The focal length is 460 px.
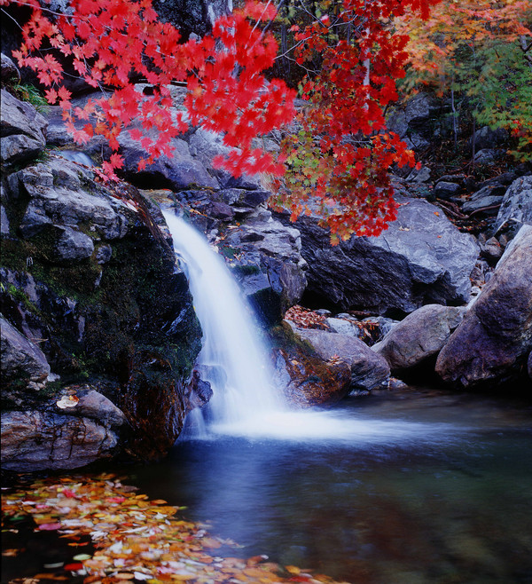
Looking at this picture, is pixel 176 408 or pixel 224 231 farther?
pixel 224 231

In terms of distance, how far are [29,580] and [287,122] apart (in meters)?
5.37

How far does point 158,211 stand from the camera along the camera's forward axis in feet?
22.6

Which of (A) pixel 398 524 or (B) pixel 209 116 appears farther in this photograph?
(B) pixel 209 116

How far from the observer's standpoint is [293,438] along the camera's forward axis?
20.4ft

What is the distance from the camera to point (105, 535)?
318cm

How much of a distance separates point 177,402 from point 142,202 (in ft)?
8.97

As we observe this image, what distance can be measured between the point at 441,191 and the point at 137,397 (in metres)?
16.3

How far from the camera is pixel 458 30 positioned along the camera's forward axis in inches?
565

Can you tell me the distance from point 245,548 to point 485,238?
595 inches

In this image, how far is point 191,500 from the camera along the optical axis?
416 cm

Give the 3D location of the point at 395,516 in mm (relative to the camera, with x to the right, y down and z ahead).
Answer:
(1076, 1854, 3832)

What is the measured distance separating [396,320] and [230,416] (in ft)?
24.6

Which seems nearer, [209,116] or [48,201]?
[48,201]

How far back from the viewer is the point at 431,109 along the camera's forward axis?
20.7 metres

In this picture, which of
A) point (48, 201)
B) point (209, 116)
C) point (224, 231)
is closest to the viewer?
point (48, 201)

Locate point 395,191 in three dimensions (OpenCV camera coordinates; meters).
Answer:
(4.60, -3.56, 16.38)

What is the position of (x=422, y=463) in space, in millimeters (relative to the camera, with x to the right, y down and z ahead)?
(1772, 1943, 5238)

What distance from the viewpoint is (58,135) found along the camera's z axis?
10227 millimetres

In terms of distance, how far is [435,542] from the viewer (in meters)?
3.39

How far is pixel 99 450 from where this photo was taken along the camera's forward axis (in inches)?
173

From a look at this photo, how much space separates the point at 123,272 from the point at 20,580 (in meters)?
3.30

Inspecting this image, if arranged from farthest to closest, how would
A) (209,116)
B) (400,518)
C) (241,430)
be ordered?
(241,430) > (209,116) > (400,518)
